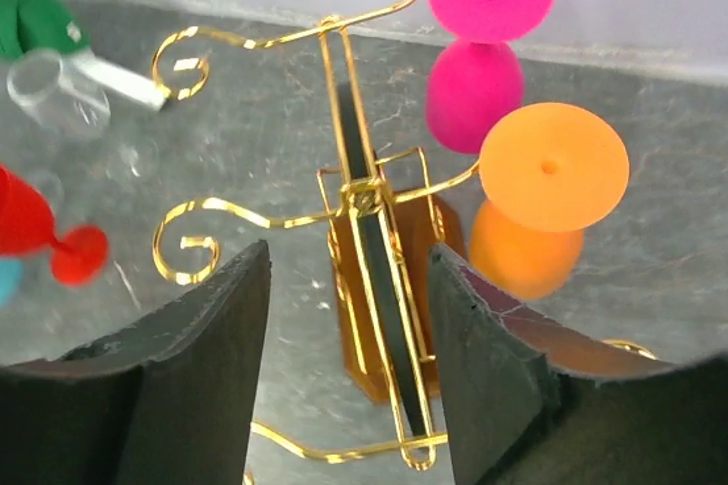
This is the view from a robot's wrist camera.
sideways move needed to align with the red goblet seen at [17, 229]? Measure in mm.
308 mm to the left

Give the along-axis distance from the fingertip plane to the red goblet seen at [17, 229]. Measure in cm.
19.8 cm

